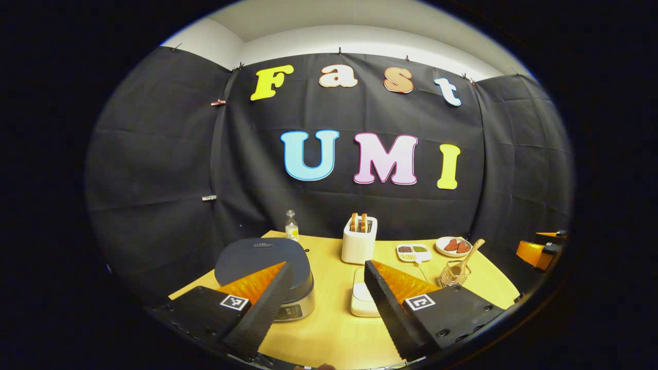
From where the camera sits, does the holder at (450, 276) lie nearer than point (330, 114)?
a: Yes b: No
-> a: Yes
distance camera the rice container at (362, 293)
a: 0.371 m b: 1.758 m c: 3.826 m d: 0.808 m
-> a: 0.371 m
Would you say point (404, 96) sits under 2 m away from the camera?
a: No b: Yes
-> b: Yes
